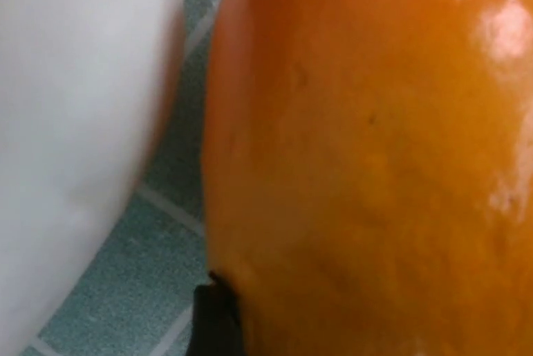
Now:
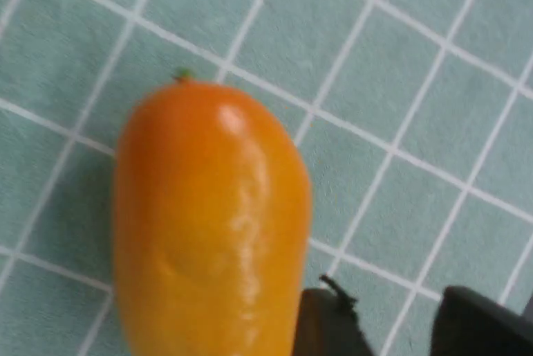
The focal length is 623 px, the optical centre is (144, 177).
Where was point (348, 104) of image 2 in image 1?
out of view
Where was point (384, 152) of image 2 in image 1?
out of view
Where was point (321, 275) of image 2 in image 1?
out of view
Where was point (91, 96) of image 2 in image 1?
out of view
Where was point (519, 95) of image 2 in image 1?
out of view
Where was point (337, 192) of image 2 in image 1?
out of view
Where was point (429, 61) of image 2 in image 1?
out of view
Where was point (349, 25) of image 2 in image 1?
out of view
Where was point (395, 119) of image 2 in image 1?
out of view
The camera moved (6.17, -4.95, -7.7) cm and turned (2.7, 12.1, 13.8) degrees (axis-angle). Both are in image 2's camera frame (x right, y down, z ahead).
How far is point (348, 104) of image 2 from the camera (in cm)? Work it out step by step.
In image 1: out of view, so can't triangulate
Depth by eye ≈ 24.3 cm
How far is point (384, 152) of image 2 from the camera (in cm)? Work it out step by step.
In image 1: out of view, so can't triangulate
Depth by eye ≈ 24.9 cm
